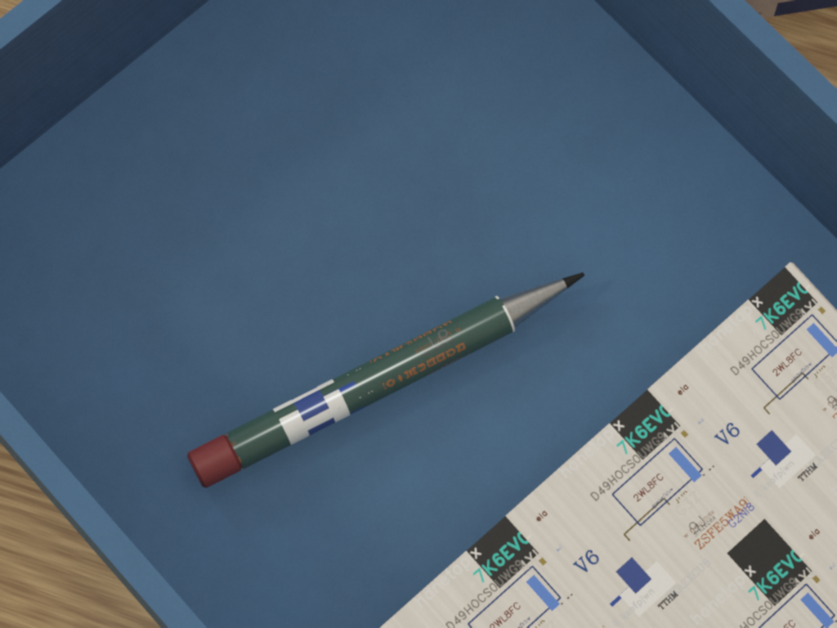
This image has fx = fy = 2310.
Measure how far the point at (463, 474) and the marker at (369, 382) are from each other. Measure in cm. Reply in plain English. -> Measured in 3D, the distance from the point at (463, 474) to the marker at (369, 382) is 4.3 centimeters.
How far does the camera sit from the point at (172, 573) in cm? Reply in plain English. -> The image puts the point at (172, 573) at a depth of 74.0 centimeters.
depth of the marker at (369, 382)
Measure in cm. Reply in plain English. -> The estimated depth of the marker at (369, 382) from the camera is 74.5 centimeters.
